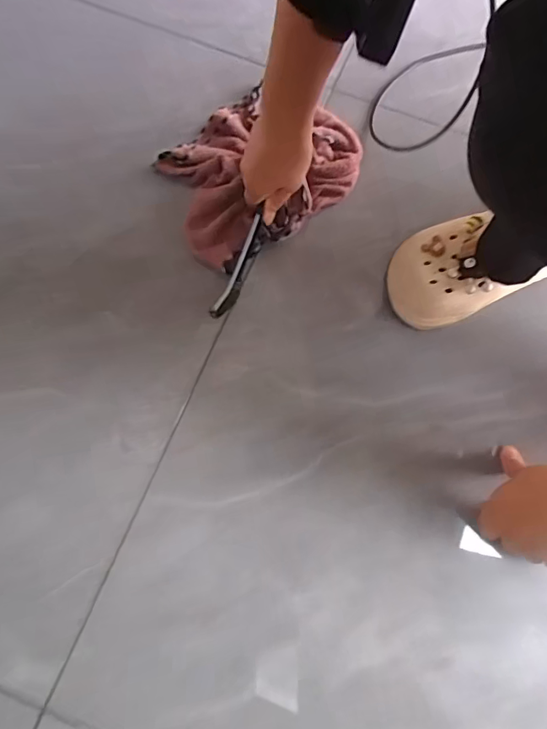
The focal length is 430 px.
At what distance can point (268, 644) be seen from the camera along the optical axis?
0.400m

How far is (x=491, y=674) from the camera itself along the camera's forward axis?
396 mm

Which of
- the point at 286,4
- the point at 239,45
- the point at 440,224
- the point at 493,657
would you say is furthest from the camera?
the point at 239,45

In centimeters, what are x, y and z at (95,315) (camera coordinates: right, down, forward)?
(-19.7, -5.5, 47.8)

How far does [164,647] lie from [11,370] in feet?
1.040

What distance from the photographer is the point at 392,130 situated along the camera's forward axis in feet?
1.794

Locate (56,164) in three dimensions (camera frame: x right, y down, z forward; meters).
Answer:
(-0.270, -0.248, 0.535)

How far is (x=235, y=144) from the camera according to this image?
522mm

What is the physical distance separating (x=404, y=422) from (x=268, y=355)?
6.31 inches

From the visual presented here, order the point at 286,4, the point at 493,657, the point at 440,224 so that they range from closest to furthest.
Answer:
the point at 286,4, the point at 493,657, the point at 440,224

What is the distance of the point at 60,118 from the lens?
53.0 cm

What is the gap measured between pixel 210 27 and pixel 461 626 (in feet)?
2.579

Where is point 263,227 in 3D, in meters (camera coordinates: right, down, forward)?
(-0.011, -0.154, 0.483)

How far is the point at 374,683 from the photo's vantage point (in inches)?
15.48

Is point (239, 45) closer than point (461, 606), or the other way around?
point (461, 606)

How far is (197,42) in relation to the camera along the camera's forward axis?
587mm

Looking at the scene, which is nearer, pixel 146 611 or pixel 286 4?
pixel 286 4

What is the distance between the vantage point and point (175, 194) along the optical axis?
514mm

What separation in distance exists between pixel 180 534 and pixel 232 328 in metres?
0.220

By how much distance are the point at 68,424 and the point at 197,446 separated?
5.48 inches

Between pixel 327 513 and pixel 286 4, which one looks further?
pixel 327 513

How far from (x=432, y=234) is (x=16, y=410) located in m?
0.481

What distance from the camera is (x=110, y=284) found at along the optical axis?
1.599ft
